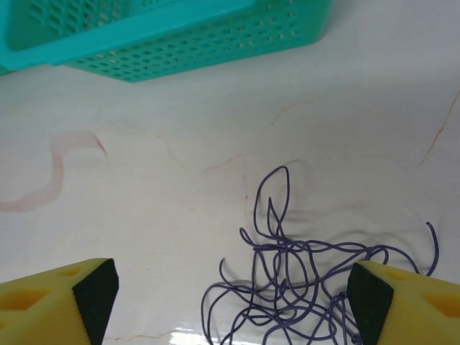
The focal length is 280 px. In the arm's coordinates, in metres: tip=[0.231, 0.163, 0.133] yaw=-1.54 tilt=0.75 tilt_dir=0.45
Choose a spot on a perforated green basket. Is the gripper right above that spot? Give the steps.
Perforated green basket: pixel (123, 39)
Spot straight below the gripper: (290, 251)
Error right in the image ≈ -0.071 m
Error up in the image ≈ 0.118 m
Image right, in the arm's axes = (cos(yaw), sin(yaw)) = (cos(-1.54), sin(-1.54)) = (0.031, -1.000)
Image up, in the arm's axes = (-sin(yaw), cos(yaw)) = (1.000, 0.031)
Move = error right × image right + error up × image up = -0.071 × (0.031, -1.000) + 0.118 × (1.000, 0.031) = (0.116, 0.075) m
Goal = tip + move = (0.231, 0.163) + (0.116, 0.075) = (0.347, 0.238) m
Length of the move = √(0.116² + 0.075²) = 0.138 m
Lined up (within 0.02 m)? 0.138 ≥ 0.02, so no
